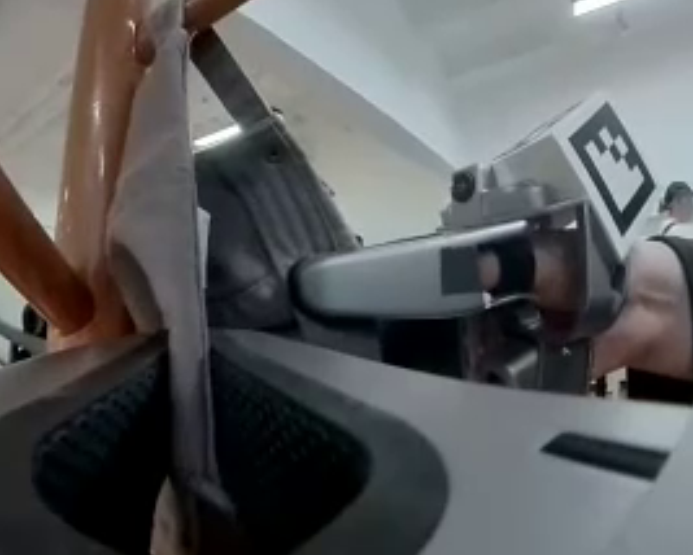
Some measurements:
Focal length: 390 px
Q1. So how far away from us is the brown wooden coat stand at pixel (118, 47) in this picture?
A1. 105 millimetres

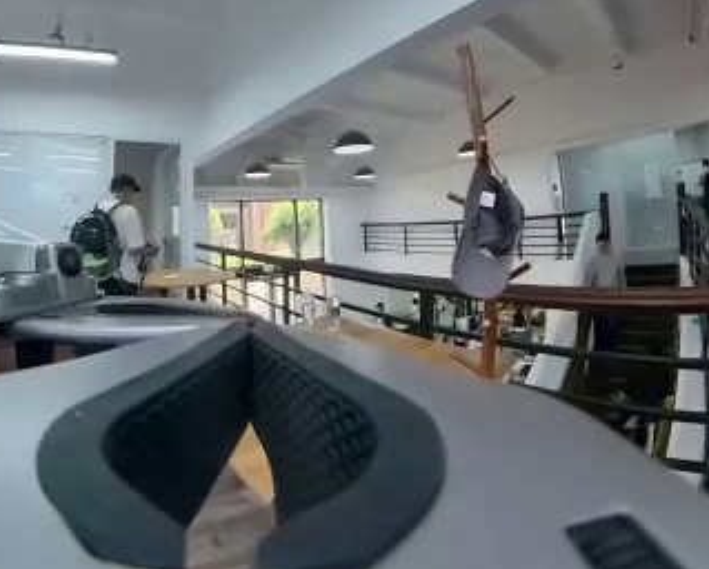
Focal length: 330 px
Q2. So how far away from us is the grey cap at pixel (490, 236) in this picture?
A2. 782 millimetres

